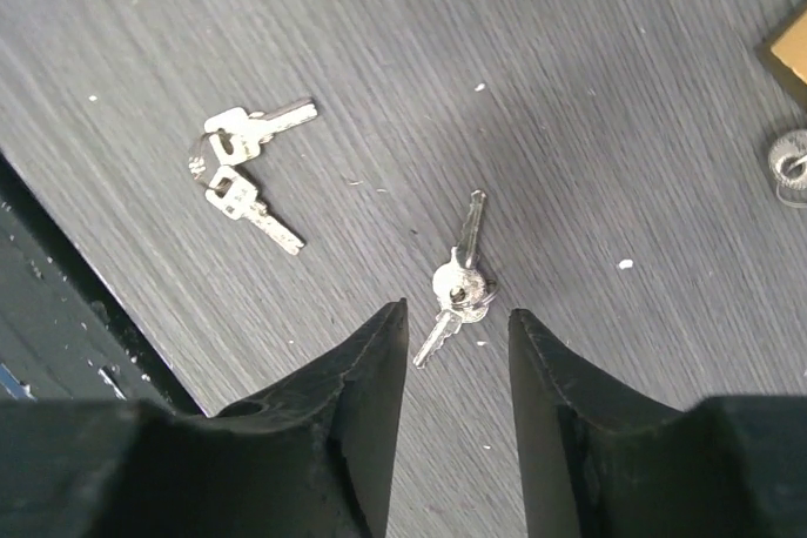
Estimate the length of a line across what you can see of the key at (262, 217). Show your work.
True size ≈ 4.0 cm
Endpoints: (212, 178), (300, 247)
Size in pixels = √((300 − 212)² + (247 − 178)²) = 112 px
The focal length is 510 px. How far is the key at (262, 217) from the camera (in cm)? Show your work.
Depth = focal length × true size / size in pixels = 510 × 4.0 / 112 = 18.2 cm
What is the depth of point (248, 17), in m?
0.169
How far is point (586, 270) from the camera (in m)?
0.186
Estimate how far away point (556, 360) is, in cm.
9.9
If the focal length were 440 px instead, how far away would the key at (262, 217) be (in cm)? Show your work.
Depth = focal length × true size / size in pixels = 440 × 4.0 / 112 = 15.7 cm
